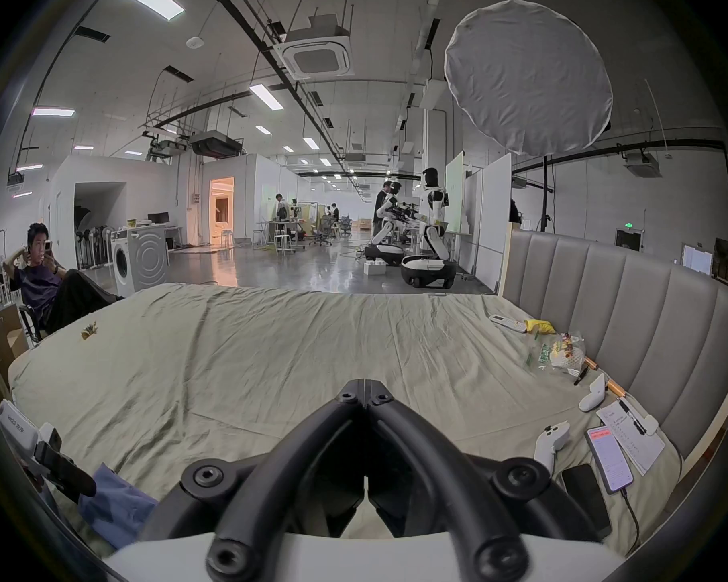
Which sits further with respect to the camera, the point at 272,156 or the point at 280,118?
the point at 272,156

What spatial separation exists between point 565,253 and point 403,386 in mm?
720

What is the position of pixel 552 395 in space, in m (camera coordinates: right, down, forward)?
(0.431, 0.245, 0.367)

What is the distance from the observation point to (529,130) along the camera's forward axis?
733 mm

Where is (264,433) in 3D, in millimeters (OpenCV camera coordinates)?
(-166, 238, 309)

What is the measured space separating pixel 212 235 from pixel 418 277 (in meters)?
6.862

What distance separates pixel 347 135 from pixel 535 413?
8.444m

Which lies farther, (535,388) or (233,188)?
(233,188)

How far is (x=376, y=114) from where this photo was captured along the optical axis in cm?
577.2

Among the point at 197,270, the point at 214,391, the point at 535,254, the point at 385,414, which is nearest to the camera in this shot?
the point at 385,414

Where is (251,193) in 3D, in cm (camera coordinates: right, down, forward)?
(-355.8, -304.7, 621.0)

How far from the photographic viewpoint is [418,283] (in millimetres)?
2861

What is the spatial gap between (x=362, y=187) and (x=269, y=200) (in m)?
3.137

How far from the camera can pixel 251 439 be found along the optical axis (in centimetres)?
29.3

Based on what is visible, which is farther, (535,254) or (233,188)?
(233,188)

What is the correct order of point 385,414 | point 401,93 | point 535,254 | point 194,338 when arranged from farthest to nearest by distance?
point 401,93
point 535,254
point 194,338
point 385,414

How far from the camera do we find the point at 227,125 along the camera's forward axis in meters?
5.023

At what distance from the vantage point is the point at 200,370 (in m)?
0.428

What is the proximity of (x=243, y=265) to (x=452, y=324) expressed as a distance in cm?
437.6

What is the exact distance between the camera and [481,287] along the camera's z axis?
2912 mm

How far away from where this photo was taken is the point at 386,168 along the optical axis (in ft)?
22.888

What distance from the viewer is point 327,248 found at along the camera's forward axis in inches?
236.31

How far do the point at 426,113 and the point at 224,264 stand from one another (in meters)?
6.416
